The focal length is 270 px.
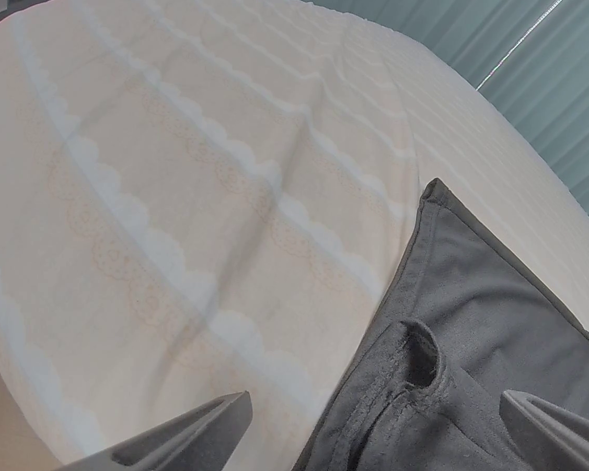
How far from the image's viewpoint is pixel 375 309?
0.148 m

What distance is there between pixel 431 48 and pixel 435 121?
1.402 meters

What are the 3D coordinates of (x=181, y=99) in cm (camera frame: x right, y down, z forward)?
(-8.9, -10.1, 19.7)

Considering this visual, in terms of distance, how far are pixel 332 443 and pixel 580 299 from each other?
1.519 feet

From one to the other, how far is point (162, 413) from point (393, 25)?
196.6 centimetres

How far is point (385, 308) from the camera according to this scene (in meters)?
0.141

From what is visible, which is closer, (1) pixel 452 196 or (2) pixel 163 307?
(2) pixel 163 307

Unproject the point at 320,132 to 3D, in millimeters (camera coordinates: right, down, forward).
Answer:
(19, -88, 229)

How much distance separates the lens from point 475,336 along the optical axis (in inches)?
5.80

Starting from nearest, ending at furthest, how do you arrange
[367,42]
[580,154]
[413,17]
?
[367,42] < [580,154] < [413,17]

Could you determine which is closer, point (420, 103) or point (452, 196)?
point (452, 196)

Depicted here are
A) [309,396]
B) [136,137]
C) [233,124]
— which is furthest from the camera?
[233,124]

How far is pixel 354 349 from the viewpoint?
130 mm

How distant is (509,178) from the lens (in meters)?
0.392

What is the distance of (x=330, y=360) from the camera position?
123 millimetres

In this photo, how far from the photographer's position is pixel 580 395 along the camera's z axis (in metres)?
0.145

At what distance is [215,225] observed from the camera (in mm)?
145

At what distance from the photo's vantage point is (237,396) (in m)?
0.089

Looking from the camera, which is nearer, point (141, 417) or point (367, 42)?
point (141, 417)

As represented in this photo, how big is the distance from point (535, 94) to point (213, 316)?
1.728 m

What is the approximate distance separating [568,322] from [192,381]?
0.384 metres

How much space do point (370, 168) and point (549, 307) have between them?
0.255 meters

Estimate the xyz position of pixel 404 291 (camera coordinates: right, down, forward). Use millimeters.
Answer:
(64, 33, 148)
